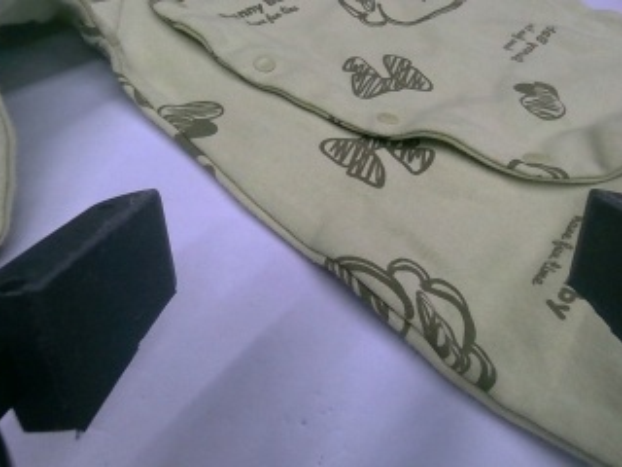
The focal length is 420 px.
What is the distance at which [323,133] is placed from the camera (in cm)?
16.4

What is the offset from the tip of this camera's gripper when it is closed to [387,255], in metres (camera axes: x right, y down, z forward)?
(0.009, 0.011, 0.024)

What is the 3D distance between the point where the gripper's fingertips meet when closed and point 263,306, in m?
0.043

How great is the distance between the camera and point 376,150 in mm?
159

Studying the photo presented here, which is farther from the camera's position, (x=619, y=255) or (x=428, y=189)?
(x=428, y=189)

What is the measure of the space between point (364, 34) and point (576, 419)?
0.191 m

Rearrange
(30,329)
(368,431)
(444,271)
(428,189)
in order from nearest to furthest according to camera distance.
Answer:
(30,329), (368,431), (444,271), (428,189)

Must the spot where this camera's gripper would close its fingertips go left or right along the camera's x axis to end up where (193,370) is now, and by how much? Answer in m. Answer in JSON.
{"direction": "left", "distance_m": 0.046}

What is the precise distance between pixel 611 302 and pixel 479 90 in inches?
5.59

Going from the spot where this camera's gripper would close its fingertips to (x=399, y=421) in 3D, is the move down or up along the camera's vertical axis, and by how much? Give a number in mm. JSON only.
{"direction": "down", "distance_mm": 53}

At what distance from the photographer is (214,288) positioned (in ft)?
0.423

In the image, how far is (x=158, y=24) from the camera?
0.203 metres

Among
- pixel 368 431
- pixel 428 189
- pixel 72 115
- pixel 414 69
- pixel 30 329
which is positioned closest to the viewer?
pixel 30 329

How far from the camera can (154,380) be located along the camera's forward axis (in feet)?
0.369

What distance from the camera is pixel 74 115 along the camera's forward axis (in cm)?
17.3

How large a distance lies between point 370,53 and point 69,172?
0.139 meters

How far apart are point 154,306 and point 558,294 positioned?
112 millimetres

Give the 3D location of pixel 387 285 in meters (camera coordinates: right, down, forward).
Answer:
(0.023, 0.015, 0.124)

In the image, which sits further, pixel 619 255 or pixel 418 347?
pixel 418 347

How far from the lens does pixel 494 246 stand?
5.31 inches

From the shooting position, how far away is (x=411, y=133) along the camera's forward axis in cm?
16.2

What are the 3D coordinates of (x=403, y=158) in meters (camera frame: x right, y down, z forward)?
(0.035, -0.028, 0.156)

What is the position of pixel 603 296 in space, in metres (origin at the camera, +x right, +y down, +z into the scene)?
(0.056, 0.012, 0.075)

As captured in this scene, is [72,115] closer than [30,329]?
No

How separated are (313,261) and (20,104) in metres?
0.135

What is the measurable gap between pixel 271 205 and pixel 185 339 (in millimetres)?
50

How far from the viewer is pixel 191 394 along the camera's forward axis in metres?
0.111
